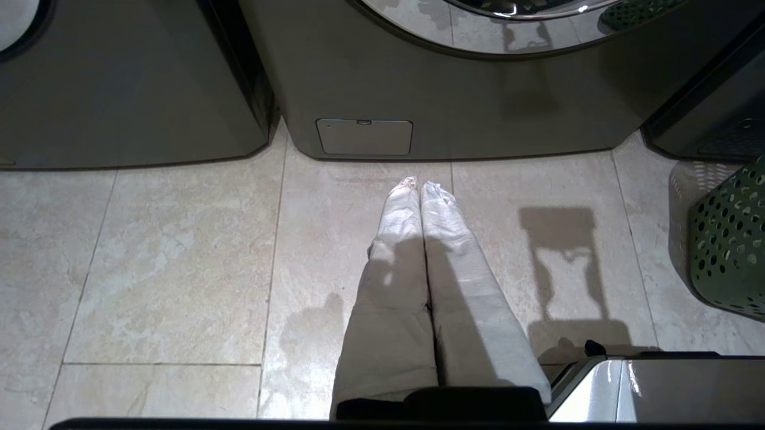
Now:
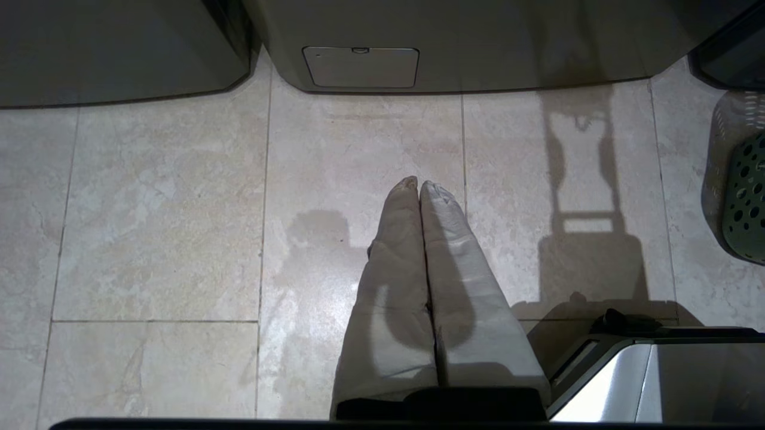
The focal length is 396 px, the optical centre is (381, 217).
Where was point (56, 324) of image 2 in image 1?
[66, 366]
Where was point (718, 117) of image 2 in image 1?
[674, 182]
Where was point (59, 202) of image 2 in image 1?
[87, 251]
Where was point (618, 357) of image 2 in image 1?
[594, 371]
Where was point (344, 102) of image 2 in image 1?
[348, 168]
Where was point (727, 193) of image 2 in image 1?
[690, 246]
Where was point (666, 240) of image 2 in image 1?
[642, 289]
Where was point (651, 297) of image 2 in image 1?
[635, 343]
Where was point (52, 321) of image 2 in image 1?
[63, 363]
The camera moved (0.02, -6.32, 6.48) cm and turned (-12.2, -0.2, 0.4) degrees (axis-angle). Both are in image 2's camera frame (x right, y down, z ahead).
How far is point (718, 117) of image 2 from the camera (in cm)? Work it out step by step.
Same point in image 1: (674, 182)
Lens distortion: small
Without the rotation = (674, 182) rotated by (12.2, 0.2, -0.4) degrees = (688, 92)
Parallax in x = 688 - 718 = -30 px
Pixels from centre = 688 - 381 = 307 px
Depth = (focal length · move right - pixels from centre · move ahead) / parallax = (396 · 0.02 - 307 · 6.48) / (-30) = (7.92 - 1989.36) / (-30) = -1981.44 / (-30) = 66.0 cm
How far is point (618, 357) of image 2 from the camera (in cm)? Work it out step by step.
Same point in image 1: (594, 371)
Lens distortion: small
Without the rotation = (594, 371) rotated by (12.2, 0.2, -0.4) degrees = (585, 279)
Parallax in y = 279 - 357 = -78 px
Pixels from centre = 279 - 217 = 62 px
Depth = (focal length · move down - pixels from centre · move ahead) / parallax = (396 · (-6.32) - 62 · 6.48) / (-78) = (-2502.72 - 401.76) / (-78) = -2904.48 / (-78) = 37.2 cm
